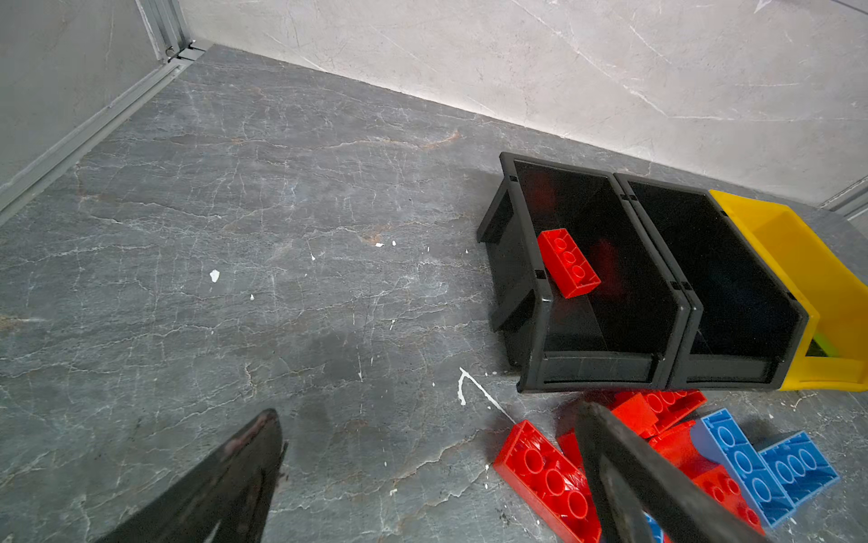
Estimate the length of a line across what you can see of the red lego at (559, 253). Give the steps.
True size ~ 6.8 cm
Endpoints: (544, 231), (585, 293)
Size in pixels = sqrt((585 - 544)**2 + (293 - 231)**2) = 74 px
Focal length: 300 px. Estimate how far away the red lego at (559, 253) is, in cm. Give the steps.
Distance from the camera = focal length * true size / size in pixels = 300 * 6.8 / 74 = 27.6 cm
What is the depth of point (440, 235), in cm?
31.1
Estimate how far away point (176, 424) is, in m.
0.180
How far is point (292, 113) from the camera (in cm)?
36.7
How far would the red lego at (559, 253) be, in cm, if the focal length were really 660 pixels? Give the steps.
Distance from the camera = focal length * true size / size in pixels = 660 * 6.8 / 74 = 60.6 cm
